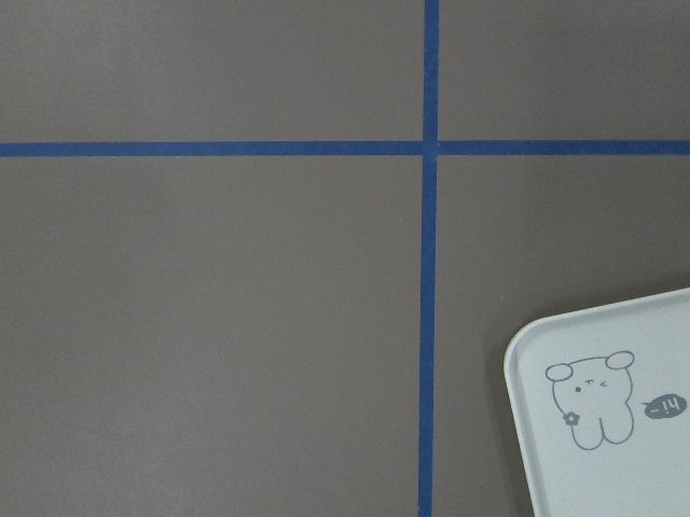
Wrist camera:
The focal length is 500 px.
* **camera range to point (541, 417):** 34.1 cm.
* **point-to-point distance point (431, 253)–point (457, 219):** 2.9 cm.
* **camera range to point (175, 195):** 35.3 cm.
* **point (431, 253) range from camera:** 34.4 cm.
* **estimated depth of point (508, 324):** 34.3 cm.
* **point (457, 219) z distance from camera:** 34.2 cm.
